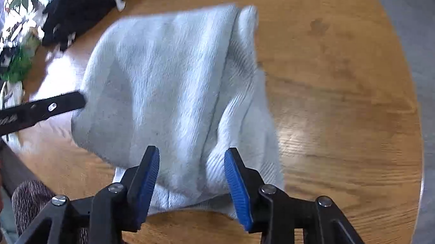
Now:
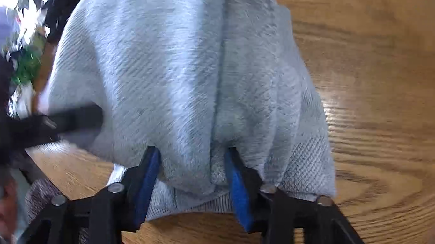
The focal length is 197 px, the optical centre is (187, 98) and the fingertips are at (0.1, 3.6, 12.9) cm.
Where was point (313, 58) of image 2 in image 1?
[276, 106]
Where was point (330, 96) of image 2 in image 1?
[285, 134]
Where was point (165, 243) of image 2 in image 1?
[156, 236]
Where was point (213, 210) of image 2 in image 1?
[199, 209]
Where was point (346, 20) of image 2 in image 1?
[309, 76]
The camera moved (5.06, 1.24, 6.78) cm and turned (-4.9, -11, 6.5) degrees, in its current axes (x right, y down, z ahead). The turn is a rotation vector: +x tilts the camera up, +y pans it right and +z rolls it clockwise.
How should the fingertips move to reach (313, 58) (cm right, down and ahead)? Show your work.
Match in image 1: (276, 106)
Lens distortion: too large to triangulate
Depth by eye ≈ 17.6 cm
Right of the camera ≈ 13.4 cm
Down from the camera ≈ -4.3 cm
From the fingertips = (right, down, depth) - fingertips = (13.4, -4.3, 17.6) - (0.1, 3.6, 12.9) = (13.3, -7.9, 4.7) cm
Between the fingers? no
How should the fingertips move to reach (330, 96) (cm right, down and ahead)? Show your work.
Match in image 1: (285, 134)
Lens distortion: too large to triangulate
Depth by eye ≈ 15.6 cm
Right of the camera ≈ 14.1 cm
Down from the camera ≈ -0.2 cm
From the fingertips = (right, down, depth) - fingertips = (14.1, -0.2, 15.6) - (0.1, 3.6, 12.9) = (14.0, -3.8, 2.7) cm
Between the fingers? no
